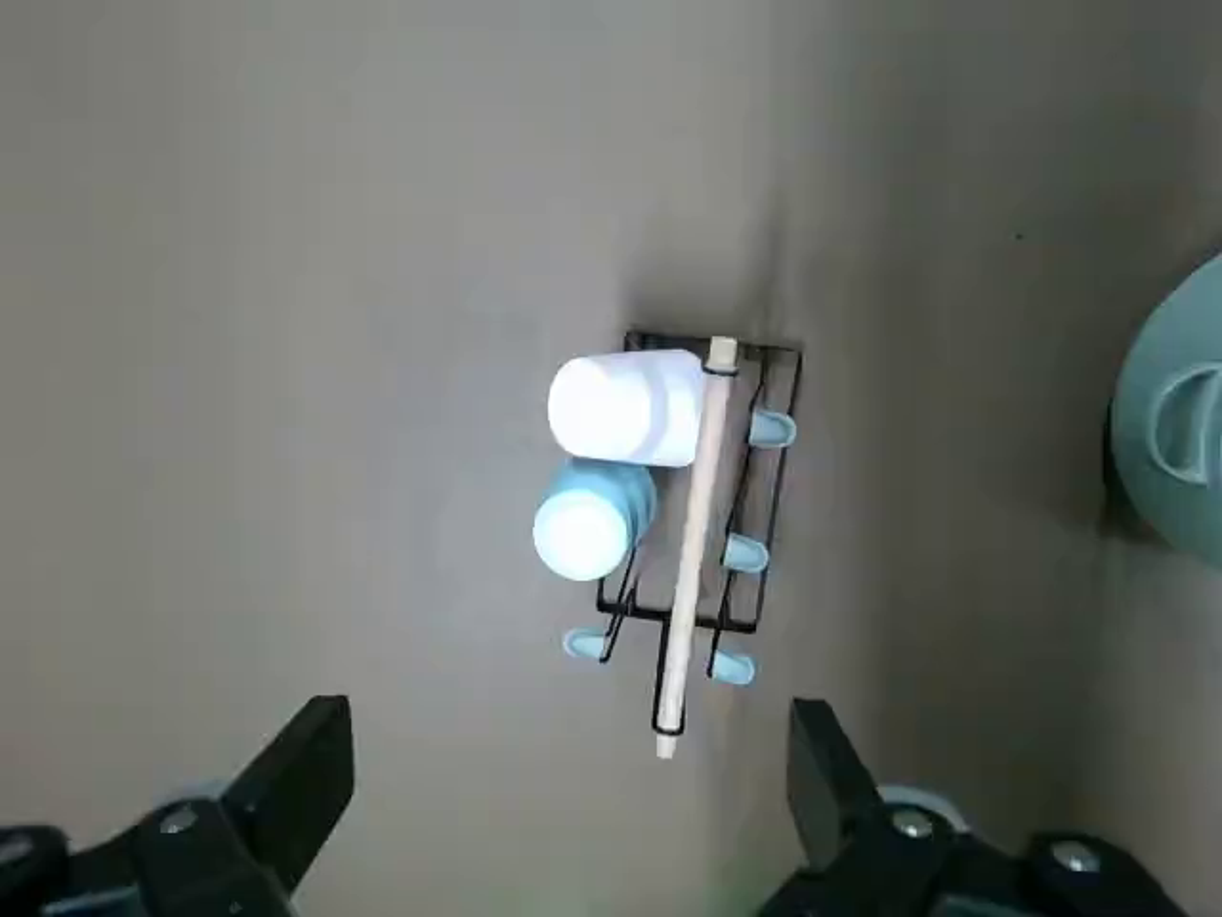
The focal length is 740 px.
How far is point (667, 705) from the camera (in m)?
0.449
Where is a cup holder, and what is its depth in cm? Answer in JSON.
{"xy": [690, 533], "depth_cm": 41.6}
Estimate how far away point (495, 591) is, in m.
0.618
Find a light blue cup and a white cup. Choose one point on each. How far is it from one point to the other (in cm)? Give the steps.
Light blue cup: pixel (592, 520), depth ≈ 42.8 cm
White cup: pixel (625, 407), depth ≈ 42.4 cm
Difference in the image plane ≈ 6.7 cm
Depth difference = 42.8 - 42.4 = 0.4 cm
Total distance = sqrt(difference in the image plane^2 + depth difference^2) = sqrt(6.7^2 + 0.4^2) = 6.7 cm
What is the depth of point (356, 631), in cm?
63.7
